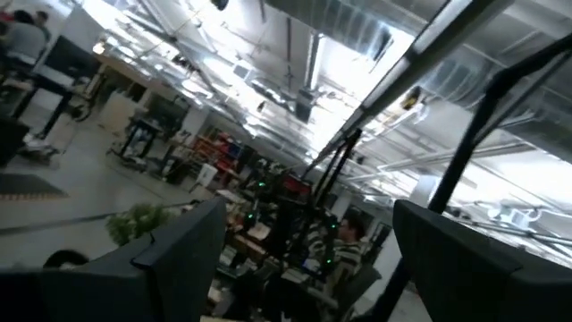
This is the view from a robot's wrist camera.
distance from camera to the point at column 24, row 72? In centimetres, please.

~311.2 centimetres

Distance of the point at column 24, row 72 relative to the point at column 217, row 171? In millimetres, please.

~2587 millimetres

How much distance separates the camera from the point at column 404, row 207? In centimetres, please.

~9.9 centimetres

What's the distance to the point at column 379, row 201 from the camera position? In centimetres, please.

~465.2 centimetres

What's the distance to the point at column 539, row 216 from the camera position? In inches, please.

~148.6 inches

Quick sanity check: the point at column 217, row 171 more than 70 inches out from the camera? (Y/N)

Y

